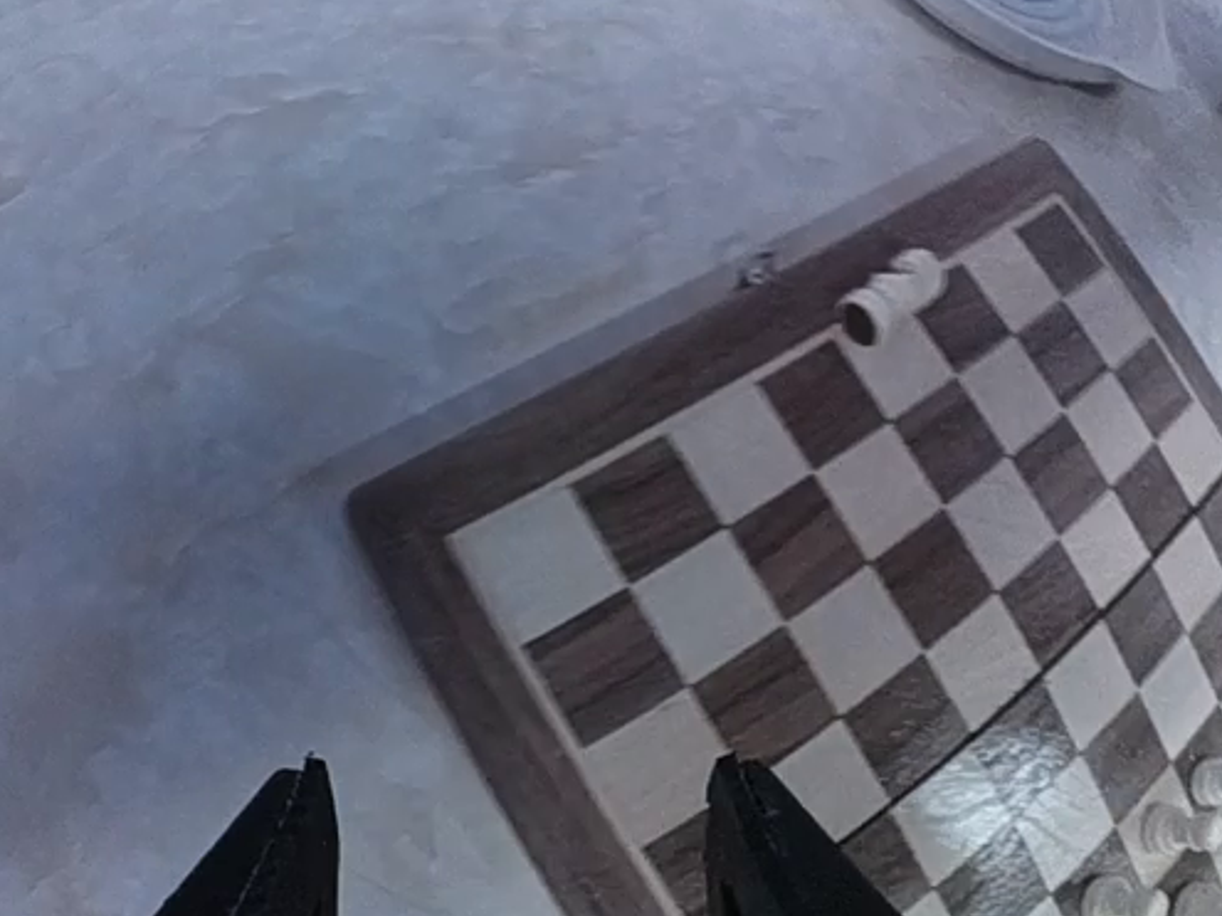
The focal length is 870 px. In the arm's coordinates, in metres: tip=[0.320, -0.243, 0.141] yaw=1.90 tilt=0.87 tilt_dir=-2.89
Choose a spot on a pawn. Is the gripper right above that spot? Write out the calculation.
Pawn: at (1112, 902)
Where the gripper would land: (482, 769)
Error right in the picture ≈ 0.175 m
Error up in the picture ≈ -0.063 m
Picture right, in the arm's axes = (cos(yaw), sin(yaw)) = (cos(1.90), sin(1.90)) = (-0.323, 0.946)
Picture up, in the arm's axes = (-sin(yaw), cos(yaw)) = (-0.946, -0.323)
Move = error right × picture right + error up × picture up = 0.175 × (-0.323, 0.946) + (-0.063) × (-0.946, -0.323) = (0.003, 0.186) m
New position = tip + move = (0.320, -0.243) + (0.003, 0.186) = (0.323, -0.057) m
Distance to move = √(0.003² + 0.186²) = 0.186 m
Lined up (within 0.02 m)? 0.186 ≥ 0.02, so no
